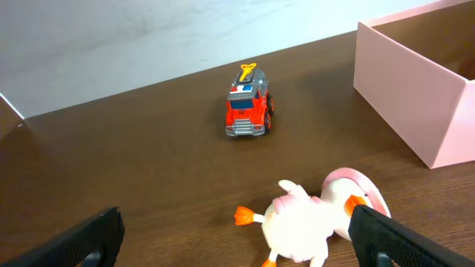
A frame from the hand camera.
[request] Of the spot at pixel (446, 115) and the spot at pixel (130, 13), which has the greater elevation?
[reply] The spot at pixel (130, 13) is higher.
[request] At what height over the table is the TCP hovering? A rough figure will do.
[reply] I'd estimate 0.14 meters.
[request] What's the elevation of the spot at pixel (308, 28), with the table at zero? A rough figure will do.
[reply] Its height is 0.03 meters.
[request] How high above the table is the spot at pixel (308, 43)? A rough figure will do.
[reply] It's 0.00 meters up.
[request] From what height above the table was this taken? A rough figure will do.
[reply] The camera is at 0.23 meters.
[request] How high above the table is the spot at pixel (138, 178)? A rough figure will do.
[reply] Its height is 0.00 meters.
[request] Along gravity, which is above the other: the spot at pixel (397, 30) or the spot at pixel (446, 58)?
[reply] It's the spot at pixel (397, 30).
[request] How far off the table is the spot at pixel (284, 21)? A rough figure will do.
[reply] Its height is 0.06 meters.
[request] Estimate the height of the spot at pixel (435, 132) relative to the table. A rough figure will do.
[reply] Its height is 0.04 meters.
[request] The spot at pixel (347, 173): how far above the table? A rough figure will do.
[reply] It's 0.04 meters up.
